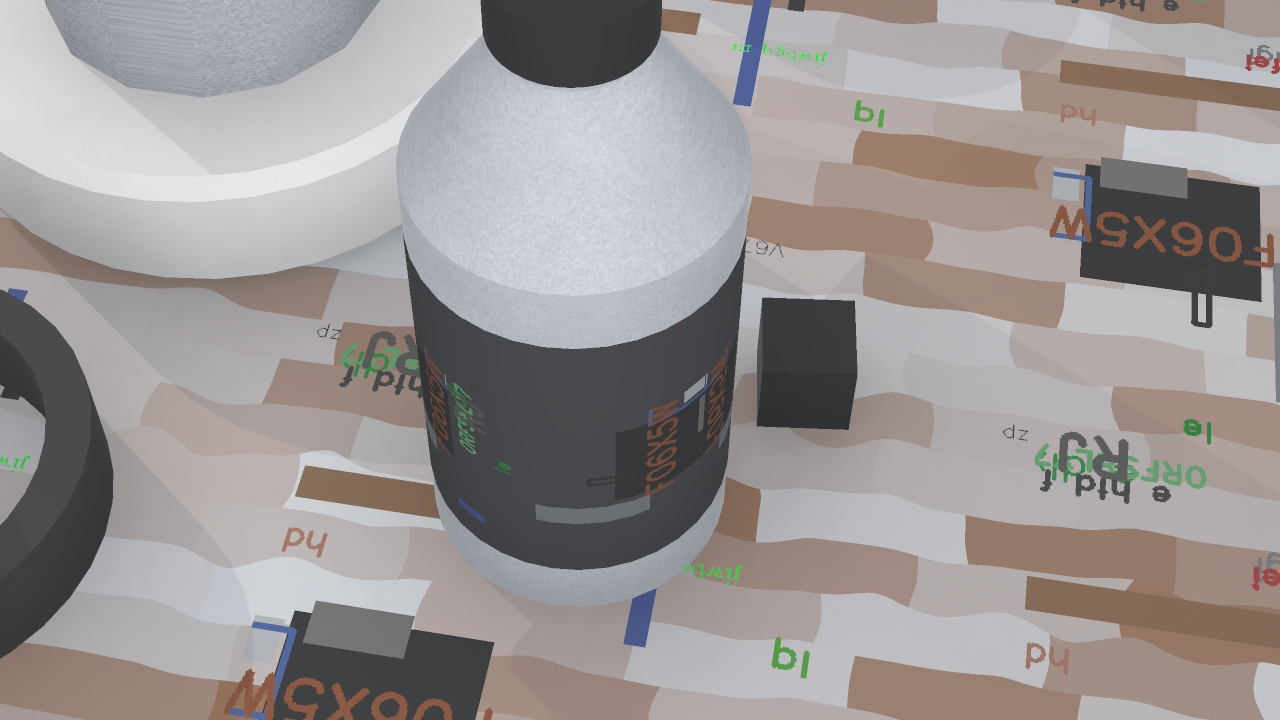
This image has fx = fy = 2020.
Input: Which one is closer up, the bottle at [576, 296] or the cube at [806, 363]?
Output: The bottle, it seems.
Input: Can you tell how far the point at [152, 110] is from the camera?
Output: That's 46.4cm.
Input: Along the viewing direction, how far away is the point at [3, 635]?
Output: Depth: 41.3cm.
